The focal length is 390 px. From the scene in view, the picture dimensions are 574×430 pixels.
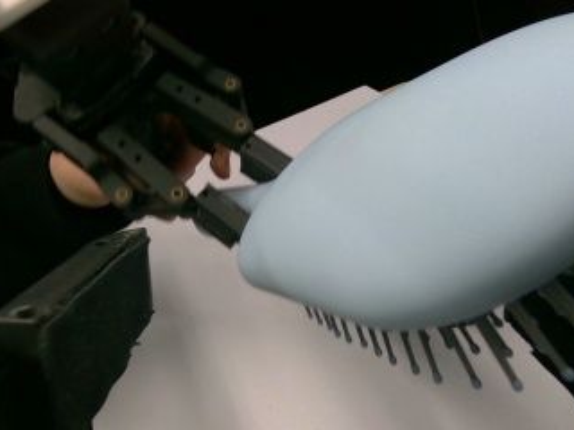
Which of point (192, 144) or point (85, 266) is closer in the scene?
point (85, 266)

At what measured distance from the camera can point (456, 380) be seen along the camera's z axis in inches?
10.96

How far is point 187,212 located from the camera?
0.165 m

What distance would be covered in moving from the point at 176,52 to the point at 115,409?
28.4cm

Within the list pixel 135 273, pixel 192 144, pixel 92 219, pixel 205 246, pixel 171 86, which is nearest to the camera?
pixel 135 273

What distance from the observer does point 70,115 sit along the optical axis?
0.163m

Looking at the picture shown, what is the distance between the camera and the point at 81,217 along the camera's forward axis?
24.4cm

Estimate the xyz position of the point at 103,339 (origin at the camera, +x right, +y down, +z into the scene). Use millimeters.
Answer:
(-33, 22, 70)

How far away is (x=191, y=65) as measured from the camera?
7.04 inches

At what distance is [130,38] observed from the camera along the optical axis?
6.88 inches

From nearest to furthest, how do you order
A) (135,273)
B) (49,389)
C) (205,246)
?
1. (49,389)
2. (135,273)
3. (205,246)

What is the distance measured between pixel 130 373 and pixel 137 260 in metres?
0.303

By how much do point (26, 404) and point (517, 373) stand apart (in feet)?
1.010

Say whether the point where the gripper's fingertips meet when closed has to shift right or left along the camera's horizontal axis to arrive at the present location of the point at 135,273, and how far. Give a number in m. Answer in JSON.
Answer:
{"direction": "left", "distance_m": 0.041}

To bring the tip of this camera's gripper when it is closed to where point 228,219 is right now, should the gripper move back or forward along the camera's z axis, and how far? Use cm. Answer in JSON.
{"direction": "forward", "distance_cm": 4.4}

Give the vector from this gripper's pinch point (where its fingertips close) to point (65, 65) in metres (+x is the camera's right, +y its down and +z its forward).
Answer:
(-0.096, -0.065, 0.040)

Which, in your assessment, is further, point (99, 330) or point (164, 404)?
point (164, 404)

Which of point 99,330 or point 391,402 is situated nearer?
point 99,330

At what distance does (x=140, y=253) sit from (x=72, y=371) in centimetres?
2.8

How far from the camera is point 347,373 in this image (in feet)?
0.981

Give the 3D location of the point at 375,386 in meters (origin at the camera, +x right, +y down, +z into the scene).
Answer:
(0.066, 0.127, 0.287)

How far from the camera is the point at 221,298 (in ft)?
1.247

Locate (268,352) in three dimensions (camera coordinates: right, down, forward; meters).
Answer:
(-0.016, 0.115, 0.327)

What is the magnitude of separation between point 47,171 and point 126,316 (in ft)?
0.655

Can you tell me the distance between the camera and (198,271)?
0.415m

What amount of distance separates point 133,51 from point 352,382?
26.1 centimetres

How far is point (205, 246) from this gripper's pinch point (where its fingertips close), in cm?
34.5
